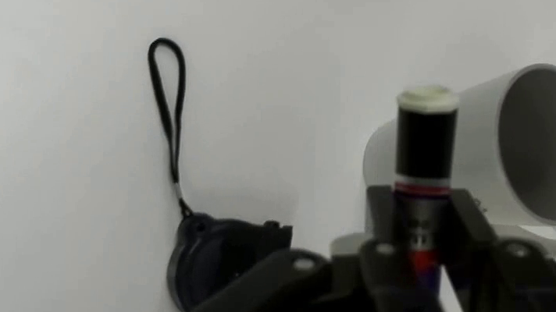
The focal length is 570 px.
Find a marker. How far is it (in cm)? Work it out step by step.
Position in the image: (428, 102)
Edge pixels: (393, 187), (450, 190)
Span in the image = √((450 − 393)² + (190 − 187)²) = 57 px
Actual span ≈ 1.5 cm
Depth = focal length × actual span / span in the image = 570 × 1.5 / 57 = 15.0 cm
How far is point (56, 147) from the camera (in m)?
0.300
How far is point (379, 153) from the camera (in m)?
0.381
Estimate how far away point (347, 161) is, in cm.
38.8
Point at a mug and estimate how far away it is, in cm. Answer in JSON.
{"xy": [529, 132], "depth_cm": 34.9}
